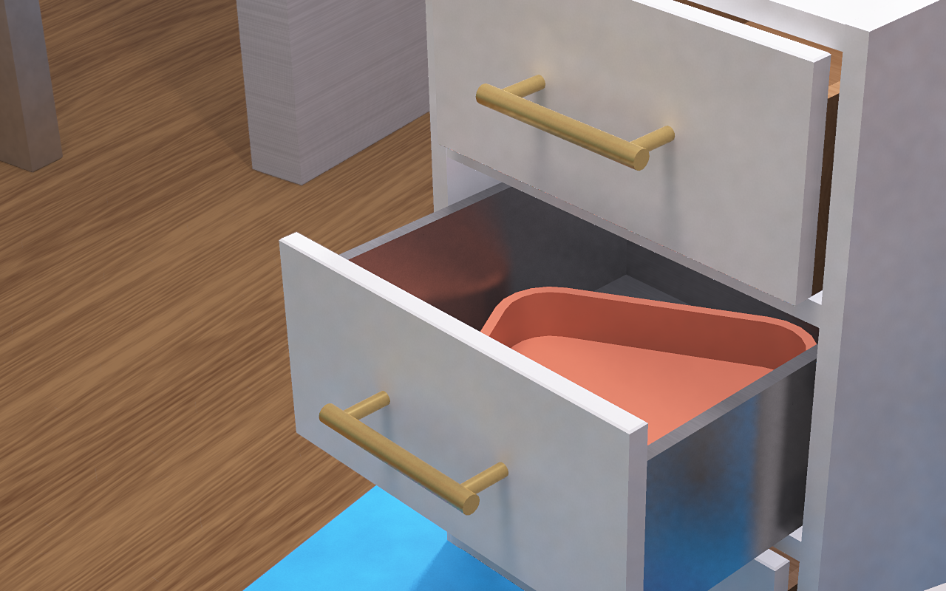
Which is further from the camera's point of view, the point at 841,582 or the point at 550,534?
the point at 841,582

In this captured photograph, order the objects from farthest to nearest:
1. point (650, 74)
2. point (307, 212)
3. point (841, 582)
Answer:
point (307, 212)
point (841, 582)
point (650, 74)

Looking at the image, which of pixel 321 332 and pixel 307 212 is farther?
pixel 307 212

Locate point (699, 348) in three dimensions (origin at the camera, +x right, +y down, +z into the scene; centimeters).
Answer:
(13.3, 3.1, 105.5)

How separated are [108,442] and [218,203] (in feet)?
2.27

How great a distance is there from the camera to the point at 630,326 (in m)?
1.06

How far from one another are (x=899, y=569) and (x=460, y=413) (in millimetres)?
273

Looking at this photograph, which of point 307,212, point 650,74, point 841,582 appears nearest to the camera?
point 650,74

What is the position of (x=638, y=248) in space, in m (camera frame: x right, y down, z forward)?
(0.104, -0.030, 1.133)

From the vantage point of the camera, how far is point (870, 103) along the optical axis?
2.581 ft

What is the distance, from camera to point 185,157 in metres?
3.15

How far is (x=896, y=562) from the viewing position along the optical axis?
0.97 metres

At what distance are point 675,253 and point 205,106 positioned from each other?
99.27 inches

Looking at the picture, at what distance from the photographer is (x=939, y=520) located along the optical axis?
3.247 ft

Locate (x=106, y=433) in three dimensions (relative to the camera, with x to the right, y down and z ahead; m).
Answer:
(-0.493, 0.185, 2.423)

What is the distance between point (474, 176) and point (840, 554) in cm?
30.0

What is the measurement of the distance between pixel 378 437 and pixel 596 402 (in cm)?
13.1

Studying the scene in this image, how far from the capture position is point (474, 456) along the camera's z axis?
2.898 ft

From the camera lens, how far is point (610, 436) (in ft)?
2.61

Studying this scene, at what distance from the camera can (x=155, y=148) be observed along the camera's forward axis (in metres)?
3.19

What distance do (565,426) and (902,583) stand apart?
0.27 metres

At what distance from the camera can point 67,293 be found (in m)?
2.75
